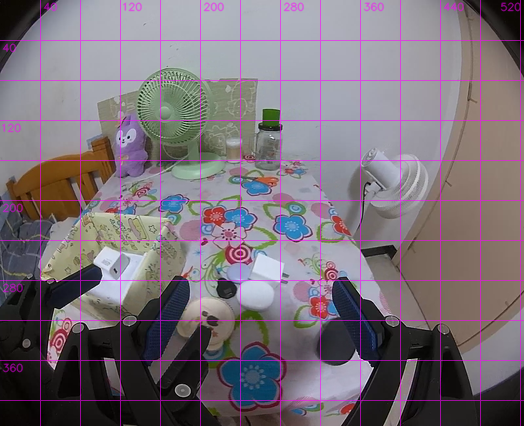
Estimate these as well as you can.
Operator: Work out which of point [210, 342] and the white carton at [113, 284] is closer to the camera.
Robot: point [210, 342]
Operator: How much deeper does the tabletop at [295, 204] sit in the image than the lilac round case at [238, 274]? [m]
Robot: roughly 0.170 m
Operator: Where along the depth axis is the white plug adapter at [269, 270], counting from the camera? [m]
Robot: roughly 0.295 m
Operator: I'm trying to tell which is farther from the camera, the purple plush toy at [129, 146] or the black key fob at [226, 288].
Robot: the purple plush toy
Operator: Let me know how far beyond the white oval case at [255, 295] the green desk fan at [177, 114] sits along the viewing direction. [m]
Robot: roughly 0.123 m
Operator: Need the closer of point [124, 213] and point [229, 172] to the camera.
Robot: point [124, 213]
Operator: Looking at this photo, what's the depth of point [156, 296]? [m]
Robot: roughly 0.224 m
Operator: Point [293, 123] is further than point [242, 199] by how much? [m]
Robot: roughly 0.169 m
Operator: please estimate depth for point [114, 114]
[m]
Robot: roughly 0.506 m
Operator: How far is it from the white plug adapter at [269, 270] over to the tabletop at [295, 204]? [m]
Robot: roughly 0.230 m
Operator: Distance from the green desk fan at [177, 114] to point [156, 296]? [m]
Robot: roughly 0.394 m
